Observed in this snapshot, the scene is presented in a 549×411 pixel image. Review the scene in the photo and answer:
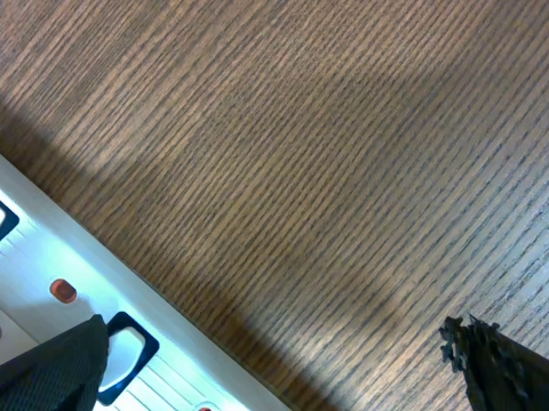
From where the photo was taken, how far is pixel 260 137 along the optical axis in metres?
0.121

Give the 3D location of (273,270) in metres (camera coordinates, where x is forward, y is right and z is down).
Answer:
(0.121, 0.000, 0.021)

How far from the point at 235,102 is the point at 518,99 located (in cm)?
8.9

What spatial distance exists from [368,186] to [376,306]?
0.038m

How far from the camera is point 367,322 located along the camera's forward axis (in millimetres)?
118

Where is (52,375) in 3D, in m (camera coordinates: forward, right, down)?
(0.074, -0.044, 0.034)

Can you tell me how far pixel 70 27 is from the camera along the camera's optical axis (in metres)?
0.129

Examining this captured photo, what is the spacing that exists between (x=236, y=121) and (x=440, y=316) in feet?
0.298

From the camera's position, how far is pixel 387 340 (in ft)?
0.385

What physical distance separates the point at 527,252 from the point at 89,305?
132 millimetres

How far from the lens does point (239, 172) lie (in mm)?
122

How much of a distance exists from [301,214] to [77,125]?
0.082 m

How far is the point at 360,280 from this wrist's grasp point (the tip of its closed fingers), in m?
0.036

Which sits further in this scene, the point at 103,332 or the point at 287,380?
the point at 287,380

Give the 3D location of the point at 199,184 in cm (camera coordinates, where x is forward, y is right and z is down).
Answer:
(12.3, -2.5, -0.7)

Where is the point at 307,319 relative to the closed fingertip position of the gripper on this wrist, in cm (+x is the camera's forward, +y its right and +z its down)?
(2.5, 0.8, 0.2)

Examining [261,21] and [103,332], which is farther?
[261,21]

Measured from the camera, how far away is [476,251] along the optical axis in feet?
0.375

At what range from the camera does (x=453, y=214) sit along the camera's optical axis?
4.53 inches

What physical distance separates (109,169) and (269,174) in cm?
5.5

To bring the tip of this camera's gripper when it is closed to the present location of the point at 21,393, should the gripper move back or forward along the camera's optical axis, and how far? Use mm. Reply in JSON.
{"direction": "back", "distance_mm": 29}

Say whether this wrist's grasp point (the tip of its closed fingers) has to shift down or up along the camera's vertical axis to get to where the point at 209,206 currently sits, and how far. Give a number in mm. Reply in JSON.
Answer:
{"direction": "up", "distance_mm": 34}

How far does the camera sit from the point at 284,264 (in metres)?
0.121

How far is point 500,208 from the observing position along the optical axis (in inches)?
4.46
